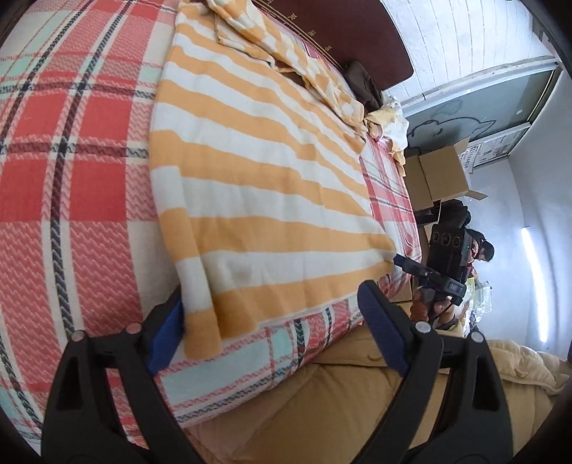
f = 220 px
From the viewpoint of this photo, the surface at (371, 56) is 47 cm away.
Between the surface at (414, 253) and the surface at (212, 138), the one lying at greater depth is the surface at (414, 253).
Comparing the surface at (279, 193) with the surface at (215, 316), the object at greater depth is the surface at (279, 193).
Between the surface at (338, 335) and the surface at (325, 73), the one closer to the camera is the surface at (338, 335).
